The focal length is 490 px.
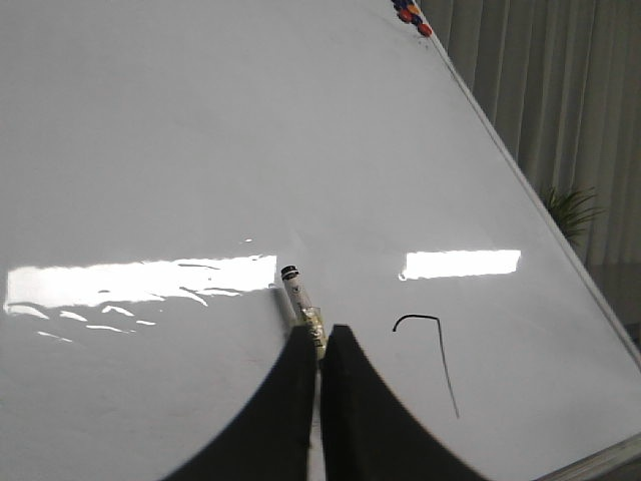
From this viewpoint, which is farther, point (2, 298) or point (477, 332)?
point (477, 332)

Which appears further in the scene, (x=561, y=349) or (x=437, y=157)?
(x=437, y=157)

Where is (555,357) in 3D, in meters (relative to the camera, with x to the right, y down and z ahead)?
(0.258, 0.150, 0.549)

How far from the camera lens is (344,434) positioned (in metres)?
0.076

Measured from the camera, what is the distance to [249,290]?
0.403m

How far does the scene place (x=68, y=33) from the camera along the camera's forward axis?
448 millimetres

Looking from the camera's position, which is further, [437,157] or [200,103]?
[437,157]

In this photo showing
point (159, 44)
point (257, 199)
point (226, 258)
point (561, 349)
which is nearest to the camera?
point (226, 258)

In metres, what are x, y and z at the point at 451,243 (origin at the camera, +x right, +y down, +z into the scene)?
(0.150, 0.026, 0.571)

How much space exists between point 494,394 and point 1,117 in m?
0.477

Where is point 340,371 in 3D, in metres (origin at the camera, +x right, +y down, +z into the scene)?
(0.003, 0.028, 0.091)

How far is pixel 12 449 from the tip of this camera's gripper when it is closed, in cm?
24.5

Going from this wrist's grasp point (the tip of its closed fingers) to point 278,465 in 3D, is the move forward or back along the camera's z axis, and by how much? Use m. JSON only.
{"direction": "back", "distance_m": 0.053}

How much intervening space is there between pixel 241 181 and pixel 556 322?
406 mm

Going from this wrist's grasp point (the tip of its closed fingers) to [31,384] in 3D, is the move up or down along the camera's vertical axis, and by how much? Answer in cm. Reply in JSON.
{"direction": "down", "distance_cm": 6.3}

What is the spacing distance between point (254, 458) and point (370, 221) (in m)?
0.460

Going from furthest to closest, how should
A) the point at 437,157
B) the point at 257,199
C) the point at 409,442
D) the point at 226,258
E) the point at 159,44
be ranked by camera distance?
the point at 437,157
the point at 159,44
the point at 257,199
the point at 226,258
the point at 409,442

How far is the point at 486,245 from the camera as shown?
0.605 metres

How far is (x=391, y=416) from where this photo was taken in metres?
0.078

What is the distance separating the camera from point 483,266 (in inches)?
22.70

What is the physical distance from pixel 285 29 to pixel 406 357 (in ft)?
1.419

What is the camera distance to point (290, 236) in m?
0.455

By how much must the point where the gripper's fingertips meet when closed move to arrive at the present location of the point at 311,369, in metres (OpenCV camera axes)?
(-0.001, -0.005, -0.024)

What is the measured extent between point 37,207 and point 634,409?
635mm

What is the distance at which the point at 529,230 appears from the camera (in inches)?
26.61

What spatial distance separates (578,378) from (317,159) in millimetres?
373

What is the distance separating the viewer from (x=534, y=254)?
2.130 ft
